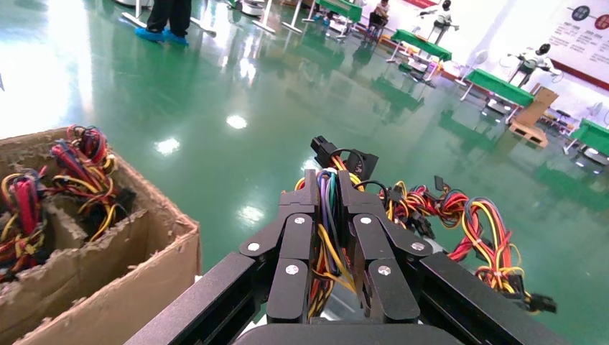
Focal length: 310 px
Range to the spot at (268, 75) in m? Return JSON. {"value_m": 3.33}
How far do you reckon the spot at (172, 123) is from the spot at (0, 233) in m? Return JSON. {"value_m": 2.00}
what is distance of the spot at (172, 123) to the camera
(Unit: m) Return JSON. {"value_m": 2.18}
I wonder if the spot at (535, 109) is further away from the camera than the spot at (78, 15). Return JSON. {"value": true}
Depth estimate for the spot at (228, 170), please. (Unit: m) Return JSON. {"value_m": 1.96}
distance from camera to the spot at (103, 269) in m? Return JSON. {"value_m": 0.37}
